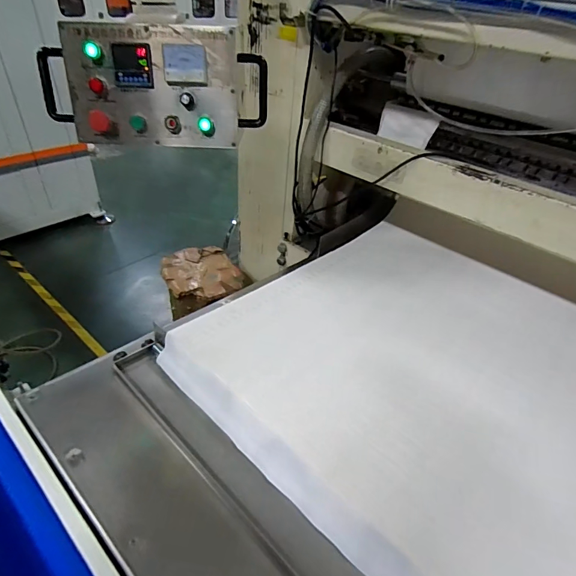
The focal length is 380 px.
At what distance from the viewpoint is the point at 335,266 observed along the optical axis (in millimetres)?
1224

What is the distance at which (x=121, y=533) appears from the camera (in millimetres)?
618

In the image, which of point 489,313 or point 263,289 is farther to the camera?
point 489,313

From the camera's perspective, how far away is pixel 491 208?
937 mm

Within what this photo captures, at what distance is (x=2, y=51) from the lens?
1.94 meters

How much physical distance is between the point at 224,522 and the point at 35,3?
2519 mm

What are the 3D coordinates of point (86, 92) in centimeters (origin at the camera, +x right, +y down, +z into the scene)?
(-39.6, -38.6, 75.8)

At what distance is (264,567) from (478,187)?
3.004 feet

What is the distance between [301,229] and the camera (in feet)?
4.83

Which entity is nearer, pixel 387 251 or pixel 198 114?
pixel 198 114

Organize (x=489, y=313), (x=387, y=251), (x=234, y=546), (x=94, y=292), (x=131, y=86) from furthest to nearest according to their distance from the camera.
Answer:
1. (x=94, y=292)
2. (x=387, y=251)
3. (x=489, y=313)
4. (x=131, y=86)
5. (x=234, y=546)

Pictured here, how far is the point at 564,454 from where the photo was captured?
2.440 feet

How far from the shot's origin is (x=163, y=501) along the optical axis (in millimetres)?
657

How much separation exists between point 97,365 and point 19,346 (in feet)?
3.34

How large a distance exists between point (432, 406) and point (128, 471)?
0.61 meters

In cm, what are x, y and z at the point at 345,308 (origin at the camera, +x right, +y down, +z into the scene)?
(16.3, 5.9, 109.0)

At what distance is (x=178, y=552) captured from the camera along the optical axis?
605 millimetres

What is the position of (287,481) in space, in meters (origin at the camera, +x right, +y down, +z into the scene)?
(-0.002, 0.342, 0.680)

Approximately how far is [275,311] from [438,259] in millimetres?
686

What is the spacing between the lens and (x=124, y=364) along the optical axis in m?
0.86

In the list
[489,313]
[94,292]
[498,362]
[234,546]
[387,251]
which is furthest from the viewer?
[94,292]

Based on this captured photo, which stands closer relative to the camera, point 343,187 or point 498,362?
point 498,362

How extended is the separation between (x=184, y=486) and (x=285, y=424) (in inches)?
8.18
